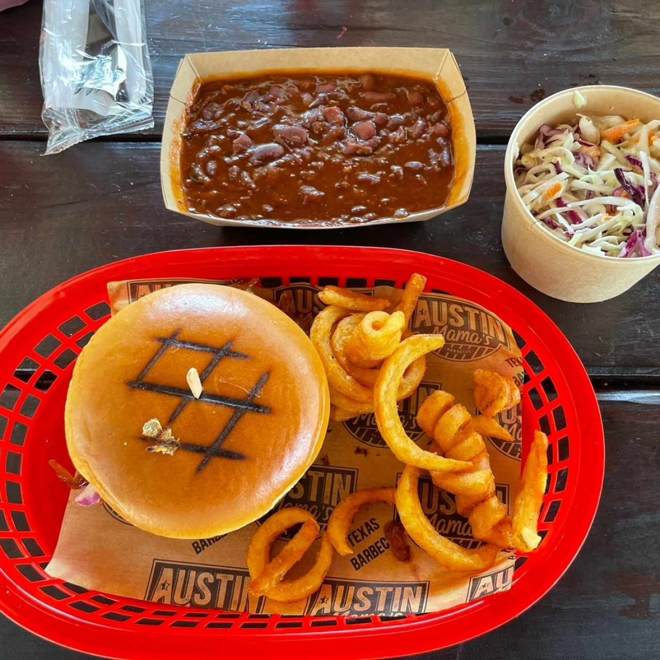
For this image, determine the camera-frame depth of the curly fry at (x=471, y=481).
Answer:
Along the camera's viewing axis, the curly fry at (x=471, y=481) is 36 centimetres out.
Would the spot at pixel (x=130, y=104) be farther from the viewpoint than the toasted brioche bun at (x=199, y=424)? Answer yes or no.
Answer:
yes
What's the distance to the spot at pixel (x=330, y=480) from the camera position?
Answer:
The distance from the camera to the spot at pixel (x=330, y=480) is 40 centimetres.
